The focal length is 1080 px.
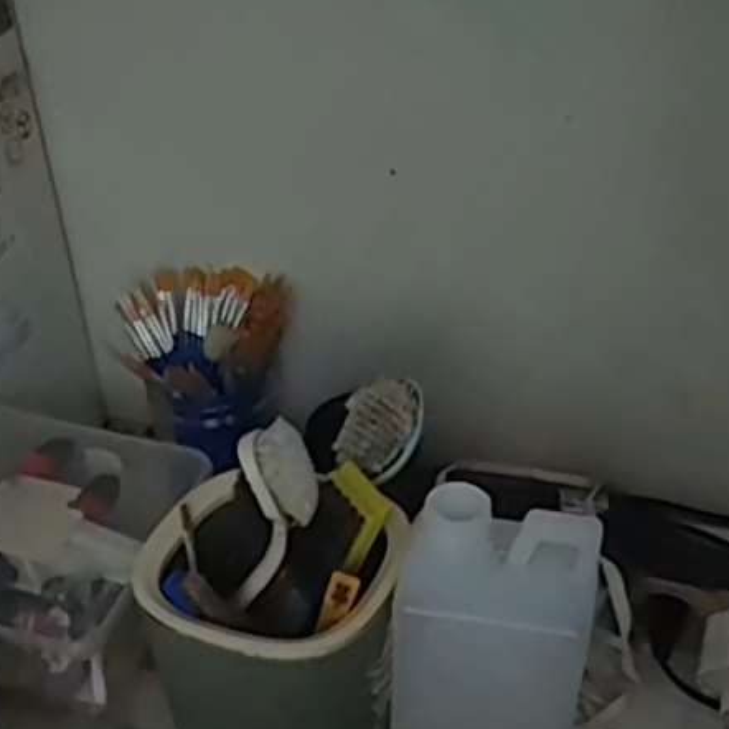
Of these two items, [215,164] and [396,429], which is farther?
[215,164]

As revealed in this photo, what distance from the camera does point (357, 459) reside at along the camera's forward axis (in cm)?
53.9

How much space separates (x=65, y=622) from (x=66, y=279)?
28.2cm

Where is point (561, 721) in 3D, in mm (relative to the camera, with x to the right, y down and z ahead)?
(92, 165, 479)

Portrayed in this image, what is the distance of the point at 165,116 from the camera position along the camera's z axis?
69.9cm

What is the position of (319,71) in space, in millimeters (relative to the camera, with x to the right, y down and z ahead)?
(-25, -164, 656)

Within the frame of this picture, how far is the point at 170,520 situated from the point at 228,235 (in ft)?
0.882

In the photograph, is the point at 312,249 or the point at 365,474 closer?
the point at 365,474

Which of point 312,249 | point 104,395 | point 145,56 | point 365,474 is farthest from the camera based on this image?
point 104,395

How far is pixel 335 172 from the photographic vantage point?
2.313 feet

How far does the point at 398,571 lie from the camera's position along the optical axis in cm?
46.5

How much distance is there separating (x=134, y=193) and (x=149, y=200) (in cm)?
1.1

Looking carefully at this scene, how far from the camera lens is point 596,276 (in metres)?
0.721

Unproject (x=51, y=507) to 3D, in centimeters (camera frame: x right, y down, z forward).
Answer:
(-17.5, 8.0, 60.3)

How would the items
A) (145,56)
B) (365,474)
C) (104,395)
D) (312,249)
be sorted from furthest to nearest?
(104,395)
(312,249)
(145,56)
(365,474)

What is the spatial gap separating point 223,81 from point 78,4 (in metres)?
0.095

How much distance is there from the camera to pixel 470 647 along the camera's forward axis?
1.520 ft

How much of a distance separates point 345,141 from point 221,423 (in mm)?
202

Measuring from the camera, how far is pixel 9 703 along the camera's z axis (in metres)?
0.598

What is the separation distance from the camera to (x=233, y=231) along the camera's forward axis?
747 millimetres

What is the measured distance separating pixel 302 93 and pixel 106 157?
0.149 metres

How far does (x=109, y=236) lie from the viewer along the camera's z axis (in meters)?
0.771

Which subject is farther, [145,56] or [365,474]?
[145,56]
